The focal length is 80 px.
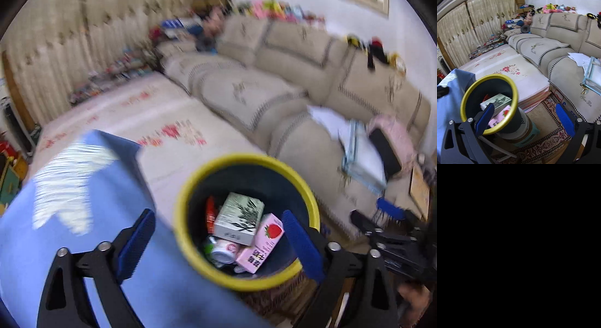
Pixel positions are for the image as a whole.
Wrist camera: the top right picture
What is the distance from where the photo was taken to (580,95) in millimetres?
412

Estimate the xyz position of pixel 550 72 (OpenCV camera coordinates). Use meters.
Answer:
(0.294, -0.088, 0.687)

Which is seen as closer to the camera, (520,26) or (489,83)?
(489,83)

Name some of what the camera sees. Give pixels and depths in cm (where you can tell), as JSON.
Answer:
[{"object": "folder", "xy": [597, 78]}, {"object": "floral mat", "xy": [506, 65], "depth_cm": 126.6}, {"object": "white bucket", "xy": [520, 128], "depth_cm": 37.6}, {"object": "rug", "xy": [548, 142], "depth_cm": 55.8}, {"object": "sofa", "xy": [557, 44], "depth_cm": 83.7}]

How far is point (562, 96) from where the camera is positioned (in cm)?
68.9

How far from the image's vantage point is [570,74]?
0.503 meters

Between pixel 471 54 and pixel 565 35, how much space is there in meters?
2.654

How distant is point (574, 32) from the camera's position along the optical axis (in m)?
0.711

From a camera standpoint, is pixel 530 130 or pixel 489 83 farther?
pixel 530 130

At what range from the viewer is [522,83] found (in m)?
0.905

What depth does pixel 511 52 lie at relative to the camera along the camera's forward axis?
1.637 meters

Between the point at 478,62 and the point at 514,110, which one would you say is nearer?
the point at 514,110

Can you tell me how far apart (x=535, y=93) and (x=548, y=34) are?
45.27 inches

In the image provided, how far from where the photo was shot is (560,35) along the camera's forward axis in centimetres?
92.9

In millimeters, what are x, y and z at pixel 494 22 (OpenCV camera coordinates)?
(-846, -1982, 1923)

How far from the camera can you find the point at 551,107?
828 millimetres

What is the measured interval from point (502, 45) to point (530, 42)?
1.478 meters

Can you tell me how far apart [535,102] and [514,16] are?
107.90 inches
